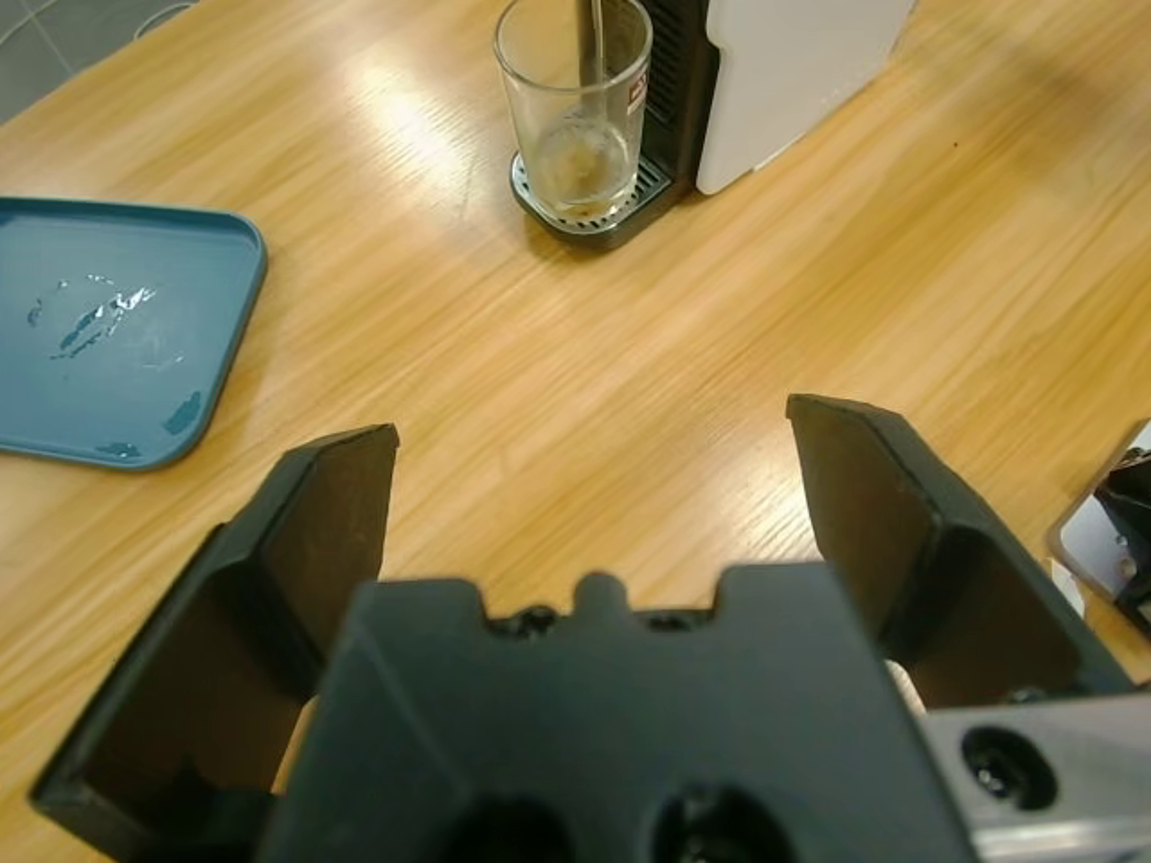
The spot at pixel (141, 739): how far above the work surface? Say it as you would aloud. twenty-two centimetres
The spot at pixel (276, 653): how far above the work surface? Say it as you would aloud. twenty centimetres
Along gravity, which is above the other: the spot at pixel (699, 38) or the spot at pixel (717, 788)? the spot at pixel (717, 788)
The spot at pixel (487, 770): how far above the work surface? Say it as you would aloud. twenty-four centimetres
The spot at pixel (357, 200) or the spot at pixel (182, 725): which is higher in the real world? the spot at pixel (182, 725)
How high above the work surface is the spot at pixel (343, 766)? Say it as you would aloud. twenty-three centimetres
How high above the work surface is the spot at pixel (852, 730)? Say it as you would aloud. twenty-three centimetres
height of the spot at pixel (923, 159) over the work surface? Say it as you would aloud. zero centimetres
